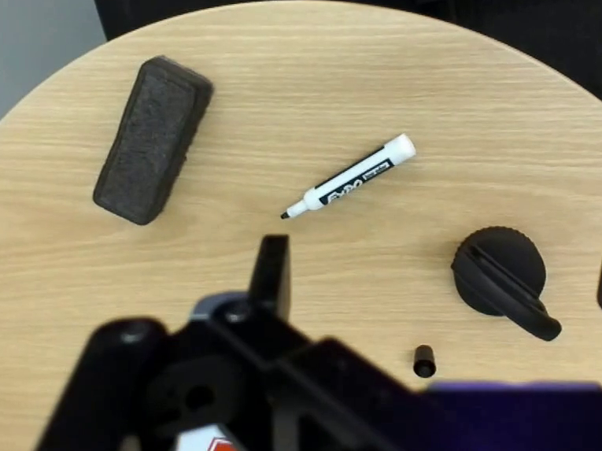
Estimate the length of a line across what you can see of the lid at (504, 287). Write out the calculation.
Real span ~ 6.4 cm
Opposite edges: (462, 299), (545, 276)
Apparent span = sqrt((545 - 462)**2 + (299 - 276)**2) = 86 px
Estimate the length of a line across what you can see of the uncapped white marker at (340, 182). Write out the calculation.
Real span ~ 11.7 cm
Opposite edges: (282, 216), (412, 142)
Apparent span = sqrt((412 - 282)**2 + (216 - 142)**2) = 150 px
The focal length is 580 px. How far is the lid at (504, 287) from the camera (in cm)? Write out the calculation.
Distance = focal length * real span / apparent span = 580 * 6.4 / 86 = 43.2 cm
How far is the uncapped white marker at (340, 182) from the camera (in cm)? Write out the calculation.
Distance = focal length * real span / apparent span = 580 * 11.7 / 150 = 45.2 cm
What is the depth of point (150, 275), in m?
0.50
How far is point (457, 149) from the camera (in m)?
0.43
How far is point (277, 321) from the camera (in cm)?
11.4
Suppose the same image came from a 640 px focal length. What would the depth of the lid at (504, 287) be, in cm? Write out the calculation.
Distance = focal length * real span / apparent span = 640 * 6.4 / 86 = 47.6 cm
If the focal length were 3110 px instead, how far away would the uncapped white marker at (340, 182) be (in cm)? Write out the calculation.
Distance = focal length * real span / apparent span = 3110 * 11.7 / 150 = 242.6 cm
